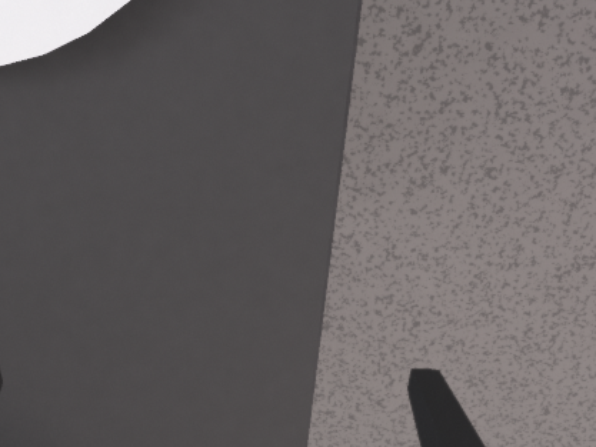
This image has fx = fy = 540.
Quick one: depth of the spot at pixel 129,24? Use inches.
8.5 inches
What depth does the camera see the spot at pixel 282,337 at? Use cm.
30.7 centimeters
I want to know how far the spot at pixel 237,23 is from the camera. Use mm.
218 millimeters
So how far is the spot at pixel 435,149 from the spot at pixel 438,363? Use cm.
55.9 centimeters
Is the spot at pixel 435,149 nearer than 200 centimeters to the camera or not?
yes
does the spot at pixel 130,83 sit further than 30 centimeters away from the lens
no
